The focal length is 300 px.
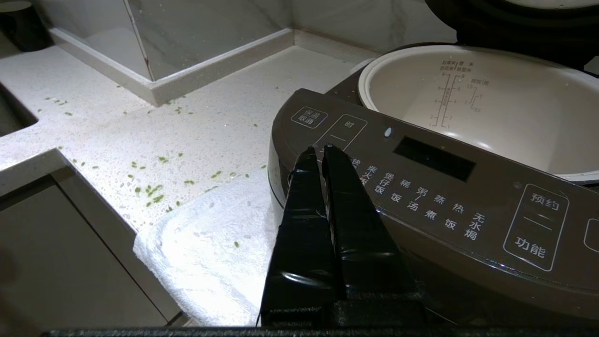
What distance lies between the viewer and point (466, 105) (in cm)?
39.5

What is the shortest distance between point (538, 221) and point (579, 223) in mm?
18

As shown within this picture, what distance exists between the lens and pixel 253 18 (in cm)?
69.0

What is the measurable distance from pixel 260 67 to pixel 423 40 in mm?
363

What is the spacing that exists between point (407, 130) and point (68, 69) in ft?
2.702

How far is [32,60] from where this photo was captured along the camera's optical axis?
0.733 meters

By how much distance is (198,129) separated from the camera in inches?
20.83

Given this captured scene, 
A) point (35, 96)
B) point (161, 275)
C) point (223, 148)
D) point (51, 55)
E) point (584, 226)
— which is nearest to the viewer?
point (584, 226)

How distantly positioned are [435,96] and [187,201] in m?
0.361

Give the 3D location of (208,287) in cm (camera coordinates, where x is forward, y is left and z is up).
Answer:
(31.9, 10.1, -12.2)

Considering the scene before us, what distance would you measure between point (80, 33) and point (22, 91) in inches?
6.94

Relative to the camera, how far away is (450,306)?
146 millimetres

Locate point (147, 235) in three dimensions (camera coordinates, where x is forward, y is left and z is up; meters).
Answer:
(0.365, 0.190, -0.076)

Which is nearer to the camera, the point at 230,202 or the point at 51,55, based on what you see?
the point at 230,202

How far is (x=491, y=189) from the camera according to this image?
15.5 centimetres

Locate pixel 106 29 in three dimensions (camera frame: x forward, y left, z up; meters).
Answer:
(0.572, 0.381, 0.278)

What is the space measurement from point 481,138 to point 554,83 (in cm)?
10.0

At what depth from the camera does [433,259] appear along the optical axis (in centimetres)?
13.8

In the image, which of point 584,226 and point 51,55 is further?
point 51,55

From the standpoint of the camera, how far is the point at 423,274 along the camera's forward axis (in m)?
0.144

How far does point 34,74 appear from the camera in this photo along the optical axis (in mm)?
679

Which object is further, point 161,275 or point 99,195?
point 99,195

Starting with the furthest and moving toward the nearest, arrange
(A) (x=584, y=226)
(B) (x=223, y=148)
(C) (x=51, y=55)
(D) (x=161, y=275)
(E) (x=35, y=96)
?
(C) (x=51, y=55) → (E) (x=35, y=96) → (B) (x=223, y=148) → (D) (x=161, y=275) → (A) (x=584, y=226)
